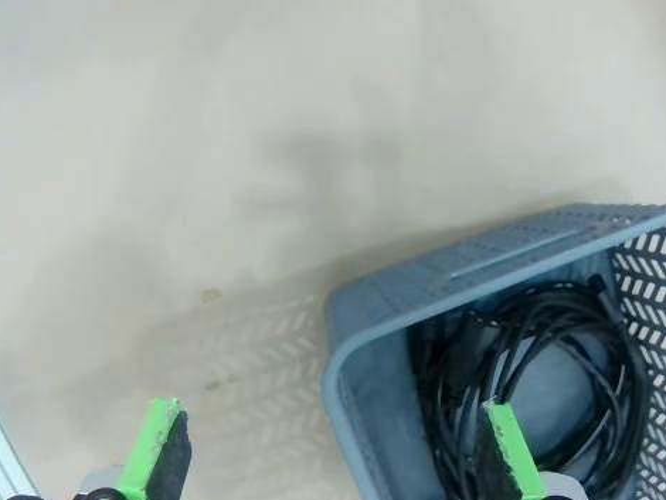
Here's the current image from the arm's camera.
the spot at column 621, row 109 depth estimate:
0.317 metres
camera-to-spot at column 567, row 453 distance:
0.331 metres
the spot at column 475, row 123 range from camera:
0.310 metres
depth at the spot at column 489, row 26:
0.302 metres
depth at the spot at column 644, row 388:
0.303 metres
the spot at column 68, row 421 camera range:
0.311 metres
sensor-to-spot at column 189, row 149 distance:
0.296 metres
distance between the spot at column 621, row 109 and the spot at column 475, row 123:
0.116 metres
